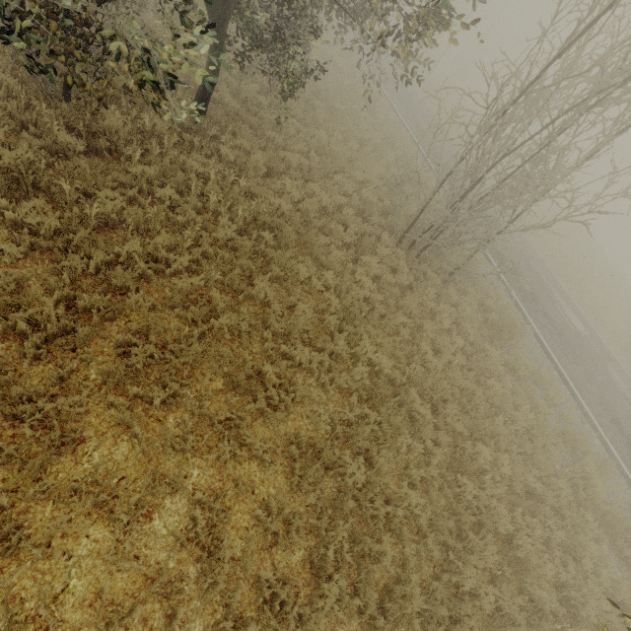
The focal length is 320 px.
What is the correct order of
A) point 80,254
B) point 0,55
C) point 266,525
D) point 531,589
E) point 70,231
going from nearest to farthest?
1. point 266,525
2. point 80,254
3. point 70,231
4. point 531,589
5. point 0,55

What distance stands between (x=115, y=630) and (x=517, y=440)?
9.14 metres

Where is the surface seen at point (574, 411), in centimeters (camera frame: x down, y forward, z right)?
(345, 1133, 929)

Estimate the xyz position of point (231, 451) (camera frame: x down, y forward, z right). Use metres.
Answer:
(2.16, 5.02, -1.34)

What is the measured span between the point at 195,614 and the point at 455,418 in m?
6.13

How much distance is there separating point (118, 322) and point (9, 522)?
113 inches

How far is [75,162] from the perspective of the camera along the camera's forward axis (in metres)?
6.51

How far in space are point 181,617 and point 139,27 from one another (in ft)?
27.0

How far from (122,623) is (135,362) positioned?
10.2 feet

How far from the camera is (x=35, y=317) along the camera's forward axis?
4.55 m

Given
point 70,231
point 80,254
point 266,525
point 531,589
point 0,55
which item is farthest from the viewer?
point 0,55

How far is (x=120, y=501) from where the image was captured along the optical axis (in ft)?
13.3

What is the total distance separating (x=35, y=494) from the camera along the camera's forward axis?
147 inches

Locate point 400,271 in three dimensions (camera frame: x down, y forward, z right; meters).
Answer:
(-1.40, 10.09, 2.73)

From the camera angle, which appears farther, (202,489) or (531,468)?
(531,468)

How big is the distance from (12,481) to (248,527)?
3.04 metres

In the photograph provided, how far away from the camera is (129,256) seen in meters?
6.18

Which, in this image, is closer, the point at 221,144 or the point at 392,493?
the point at 392,493

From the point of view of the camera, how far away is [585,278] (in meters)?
22.5

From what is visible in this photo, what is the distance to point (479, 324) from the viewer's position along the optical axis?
37.9ft

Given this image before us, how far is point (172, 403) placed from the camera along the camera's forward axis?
4.91 m

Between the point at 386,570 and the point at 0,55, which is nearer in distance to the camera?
the point at 386,570

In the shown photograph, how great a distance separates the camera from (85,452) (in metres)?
4.27
